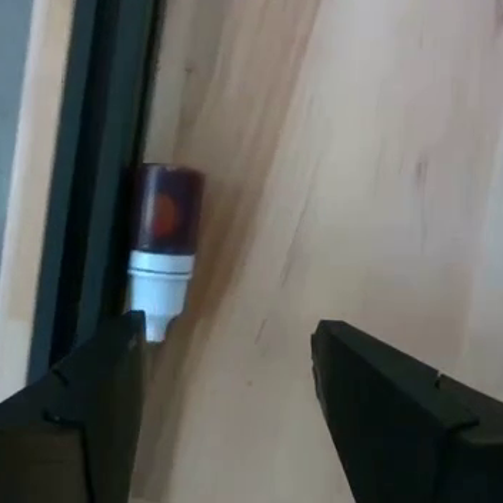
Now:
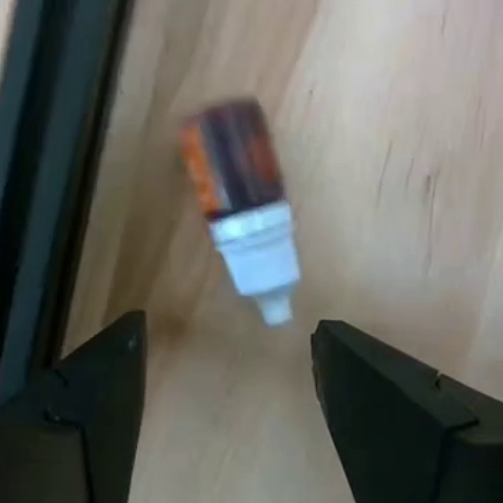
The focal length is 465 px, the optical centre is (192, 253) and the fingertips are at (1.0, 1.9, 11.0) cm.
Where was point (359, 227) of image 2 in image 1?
[361, 213]
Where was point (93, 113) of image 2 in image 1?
[133, 139]
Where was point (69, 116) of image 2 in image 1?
[115, 142]
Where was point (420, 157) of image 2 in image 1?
[411, 148]
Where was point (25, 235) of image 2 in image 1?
[87, 239]
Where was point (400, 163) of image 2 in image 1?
[393, 155]
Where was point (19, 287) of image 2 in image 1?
[85, 282]
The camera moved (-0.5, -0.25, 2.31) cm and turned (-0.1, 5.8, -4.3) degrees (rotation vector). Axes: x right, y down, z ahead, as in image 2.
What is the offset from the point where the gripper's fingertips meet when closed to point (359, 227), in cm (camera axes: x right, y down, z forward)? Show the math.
In image 1: (361, 213)
Lens distortion: small
Without the rotation = (361, 213) rotated by (0.1, -5.8, 4.3) degrees = (312, 224)
Parallax in x = 312 − 359 = -47 px
Pixels from centre = 312 − 192 = 120 px
Depth = (focal length × move right − pixels from centre × move ahead) ÷ parallax = (465 × (-0.5) − 120 × 2.31) ÷ (-47) = (-232.5 − 277.2) ÷ (-47) = -509.7 ÷ (-47) = 10.8 cm
Right of the camera = (x − centre x) × depth ÷ focal length = (359 − 192) × 10.8 ÷ 465 = 3.9 cm
Down from the camera = (y − centre y) × depth ÷ focal length = (227 − 253) × 10.8 ÷ 465 = -0.6 cm
From the fingertips = (right, down, depth) − fingertips = (3.9, -0.6, 10.8) − (1.0, 1.9, 11.0) = (2.9, -2.5, -0.2) cm
Would the fingertips close on that exact spot? no
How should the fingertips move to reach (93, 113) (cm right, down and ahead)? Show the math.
In image 1: (133, 139)
Lens distortion: small
Without the rotation = (133, 139) rotated by (0.1, -5.8, 4.3) degrees = (93, 130)
Parallax in y = 130 − 113 = 17 px
Pixels from centre = 130 − 253 = -123 px
Depth = (focal length × move down − pixels from centre × move ahead) ÷ parallax = (465 × (-0.25) − (-123) × 2.31) ÷ 17 = (-116.25 − (-284.13)) ÷ 17 = 167.88 ÷ 17 = 9.9 cm
Right of the camera = (x − centre x) × depth ÷ focal length = (93 − 192) × 9.9 ÷ 465 = -2.1 cm
Down from the camera = (y − centre y) × depth ÷ focal length = (113 − 253) × 9.9 ÷ 465 = -3.0 cm
From the fingertips = (right, down, depth) − fingertips = (-2.1, -3.0, 9.9) − (1.0, 1.9, 11.0) = (-3.1, -4.9, -1.1) cm
Would the fingertips close on that exact spot? no
